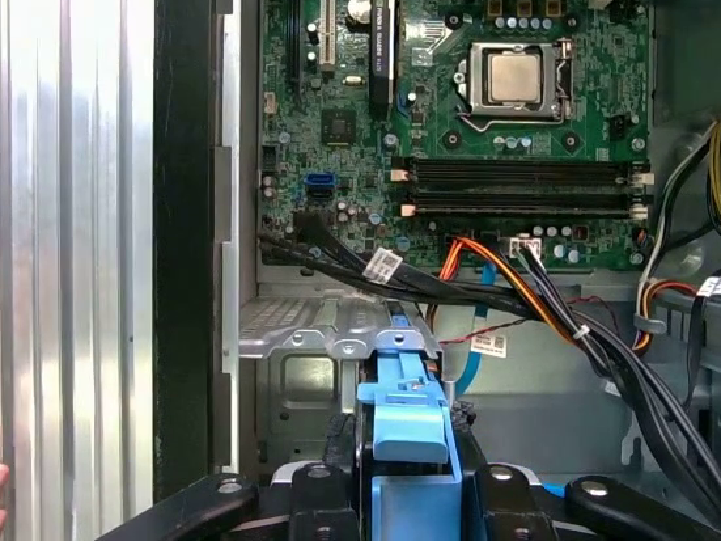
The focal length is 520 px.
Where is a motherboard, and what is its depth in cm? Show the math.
Pixel: (471, 109)
Edge pixels: (262, 92), (649, 92)
Size in pixels = 649 - 262 = 387 px
Real size ≈ 24.4 cm
Depth = focal length · real size / size in pixels = 520 · 24.4 / 387 = 32.8 cm
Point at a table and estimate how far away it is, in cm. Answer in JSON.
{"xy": [67, 174], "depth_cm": 34.0}
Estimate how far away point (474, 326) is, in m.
0.28
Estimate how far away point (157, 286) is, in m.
0.17
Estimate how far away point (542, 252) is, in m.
0.32
